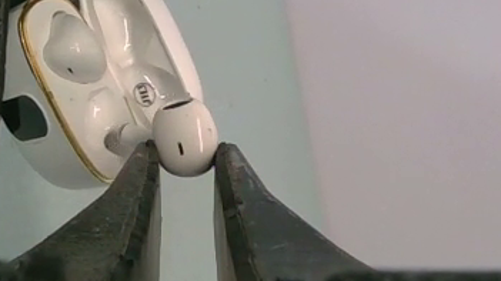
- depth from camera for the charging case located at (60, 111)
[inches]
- The charging case located at (60, 111) sits about 6.0 in away.
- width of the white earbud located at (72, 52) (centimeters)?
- Roughly 1.4 cm.
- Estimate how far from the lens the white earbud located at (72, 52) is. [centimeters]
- It's roughly 15.1 cm from the lens.
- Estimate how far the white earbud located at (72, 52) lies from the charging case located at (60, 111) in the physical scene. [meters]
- Roughly 0.015 m in a straight line.
